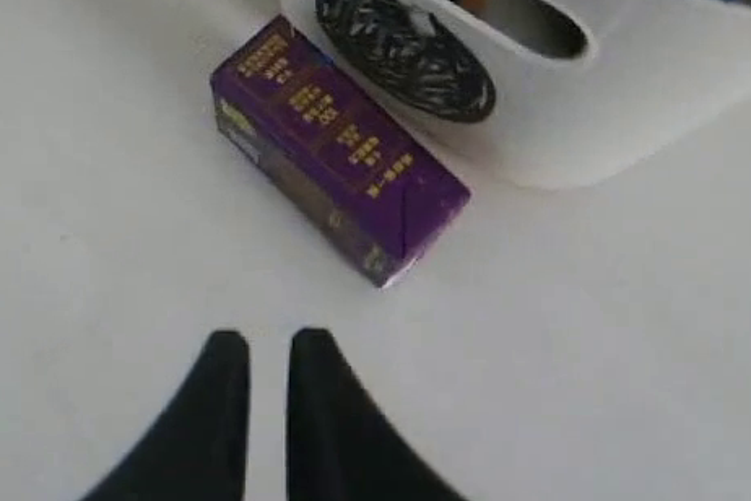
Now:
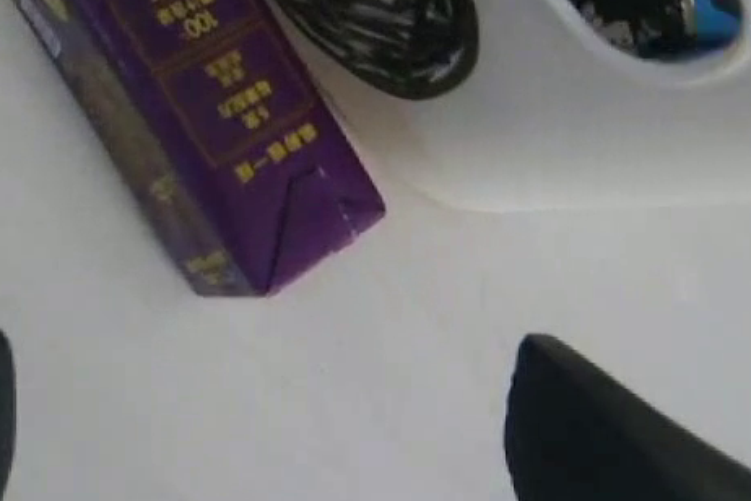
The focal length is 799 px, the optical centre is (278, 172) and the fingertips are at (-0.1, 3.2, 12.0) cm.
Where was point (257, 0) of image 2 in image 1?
[360, 92]
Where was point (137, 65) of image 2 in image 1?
[298, 148]
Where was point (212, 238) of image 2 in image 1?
[364, 236]
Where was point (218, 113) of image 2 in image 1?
[350, 162]
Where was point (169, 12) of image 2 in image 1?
[309, 114]
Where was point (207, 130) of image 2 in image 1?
[346, 173]
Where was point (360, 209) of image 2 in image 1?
[453, 197]
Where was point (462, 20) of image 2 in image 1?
[475, 66]
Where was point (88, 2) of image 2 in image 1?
[264, 122]
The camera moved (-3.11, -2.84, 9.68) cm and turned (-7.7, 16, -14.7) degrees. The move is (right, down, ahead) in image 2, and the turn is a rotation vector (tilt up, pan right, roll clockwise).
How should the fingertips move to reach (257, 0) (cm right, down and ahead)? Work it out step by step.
Same point in image 1: (360, 92)
Lens distortion: small
With the camera's turn undone = (360, 92) rotated by (7.7, -16, 14.7) degrees = (169, -24)
Shift in x = 169 − 257 = -88 px
Pixels from centre = 169 − 278 = -109 px
Depth = (focal length × move right − pixels from centre × move ahead) ÷ shift = (799 × (-3.11) − (-109) × 9.68) ÷ (-88) = (-2484.89 − (-1055.12)) ÷ (-88) = -1429.77 ÷ (-88) = 16.2 cm
Right of the camera = (x − centre x) × depth ÷ focal length = (257 − 278) × 16.2 ÷ 799 = -0.4 cm
Down from the camera = (y − centre y) × depth ÷ focal length = (0 − 172) × 16.2 ÷ 799 = -3.5 cm
From the fingertips = (right, down, depth) − fingertips = (-0.4, -3.5, 16.2) − (-0.1, 3.2, 12.0) = (-0.3, -6.7, 4.2) cm
If I closed now, would that point be between the fingertips? no
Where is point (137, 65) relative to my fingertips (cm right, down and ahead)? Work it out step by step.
Same point in image 1: (298, 148)
Lens distortion: small
With the camera's turn undone = (298, 148) rotated by (7.7, -16, 14.7) degrees = (91, 14)
Shift in y = 14 − 65 = -51 px
Pixels from centre = 14 − 172 = -158 px
Depth = (focal length × move down − pixels from centre × move ahead) ÷ shift = (799 × (-2.84) − (-158) × 9.68) ÷ (-51) = (-2269.16 − (-1529.44)) ÷ (-51) = -739.72 ÷ (-51) = 14.5 cm
Right of the camera = (x − centre x) × depth ÷ focal length = (137 − 278) × 14.5 ÷ 799 = -2.6 cm
Down from the camera = (y − centre y) × depth ÷ focal length = (65 − 172) × 14.5 ÷ 799 = -1.9 cm
From the fingertips = (right, down, depth) − fingertips = (-2.6, -1.9, 14.5) − (-0.1, 3.2, 12.0) = (-2.5, -5.1, 2.5) cm
If I closed now, would that point be between the fingertips? no
